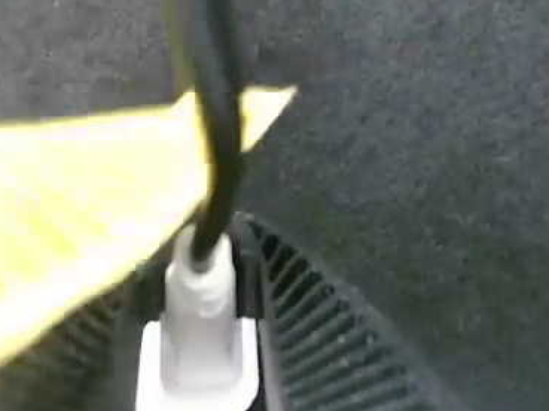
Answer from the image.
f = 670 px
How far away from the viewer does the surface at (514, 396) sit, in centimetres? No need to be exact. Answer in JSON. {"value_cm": 14}
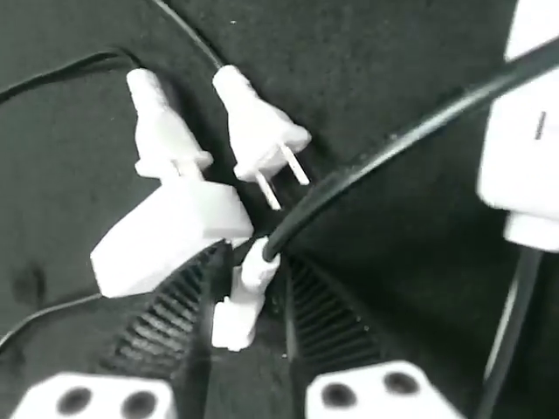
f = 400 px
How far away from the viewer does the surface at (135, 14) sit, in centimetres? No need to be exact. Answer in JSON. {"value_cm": 16}
